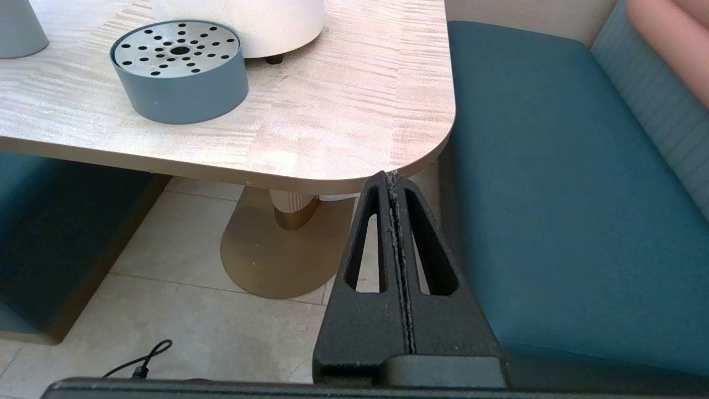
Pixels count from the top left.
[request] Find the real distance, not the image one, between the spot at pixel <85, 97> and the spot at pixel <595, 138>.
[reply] Roughly 102.0 centimetres.
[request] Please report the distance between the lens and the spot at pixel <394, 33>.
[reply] Roughly 51.3 centimetres.
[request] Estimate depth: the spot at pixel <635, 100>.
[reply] Roughly 104.4 centimetres.
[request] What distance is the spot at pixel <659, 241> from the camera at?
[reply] Roughly 69.1 centimetres.
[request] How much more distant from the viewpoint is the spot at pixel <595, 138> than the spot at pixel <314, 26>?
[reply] Roughly 44.5 centimetres.
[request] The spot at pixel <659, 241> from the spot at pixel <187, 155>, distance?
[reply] Roughly 84.3 centimetres.
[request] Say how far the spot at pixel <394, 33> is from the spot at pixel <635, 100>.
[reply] Roughly 93.8 centimetres.
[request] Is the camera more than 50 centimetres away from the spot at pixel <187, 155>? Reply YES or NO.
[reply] NO.
